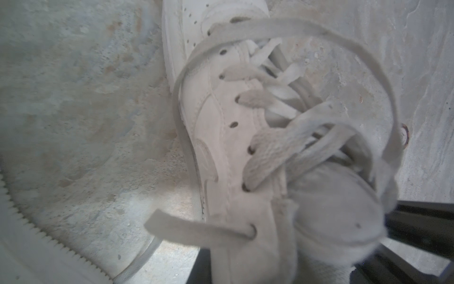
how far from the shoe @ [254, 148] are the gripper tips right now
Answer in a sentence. From the fingertips, the distance to the shoe @ [254, 148] comes to 6.1 cm.
